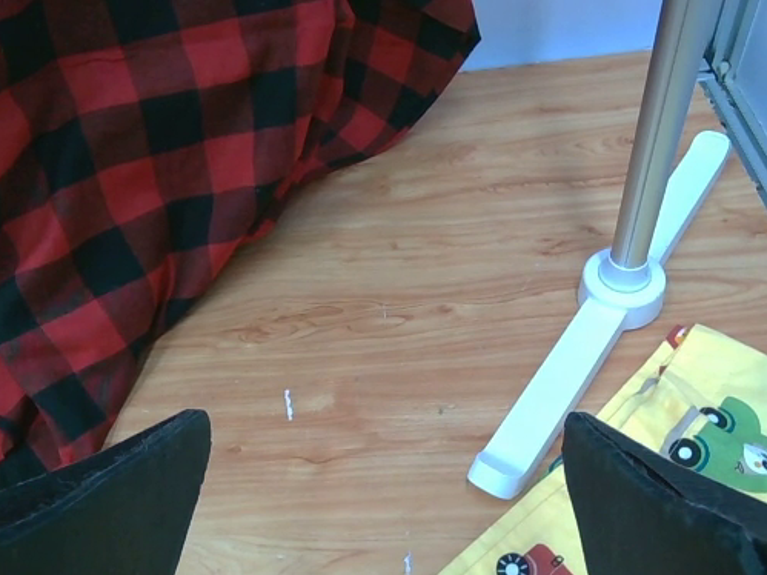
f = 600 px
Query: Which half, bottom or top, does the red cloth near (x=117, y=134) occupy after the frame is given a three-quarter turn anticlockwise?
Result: Top.
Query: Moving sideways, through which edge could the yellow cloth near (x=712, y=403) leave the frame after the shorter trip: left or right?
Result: Right.
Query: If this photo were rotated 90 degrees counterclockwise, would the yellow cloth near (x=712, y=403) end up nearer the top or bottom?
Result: Top.
